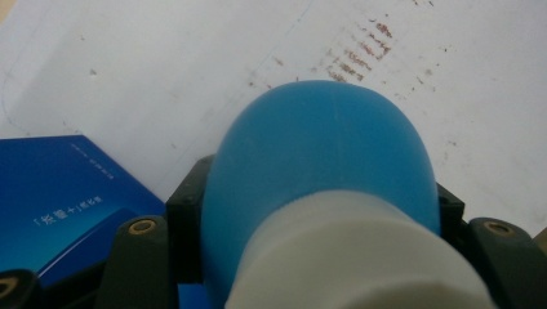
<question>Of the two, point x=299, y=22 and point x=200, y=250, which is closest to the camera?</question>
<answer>point x=200, y=250</answer>
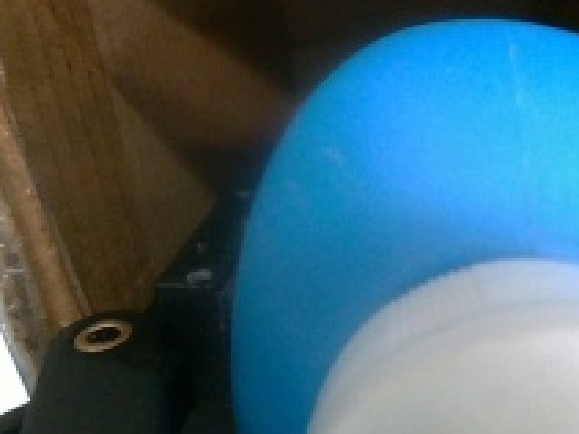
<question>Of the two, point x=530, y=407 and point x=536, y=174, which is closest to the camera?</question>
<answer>point x=530, y=407</answer>
